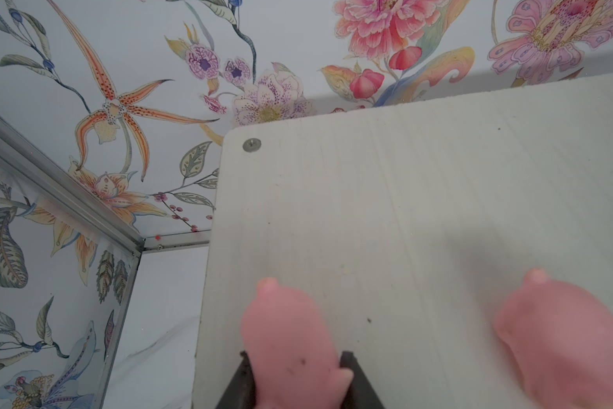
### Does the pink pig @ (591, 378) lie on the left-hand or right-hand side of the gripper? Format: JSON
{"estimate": "right"}

